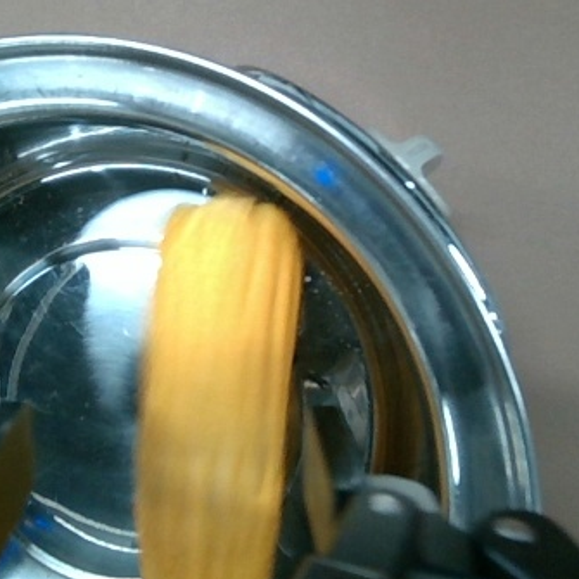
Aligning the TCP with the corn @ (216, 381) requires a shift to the right.
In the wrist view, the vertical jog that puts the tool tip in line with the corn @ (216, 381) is 12 mm up.
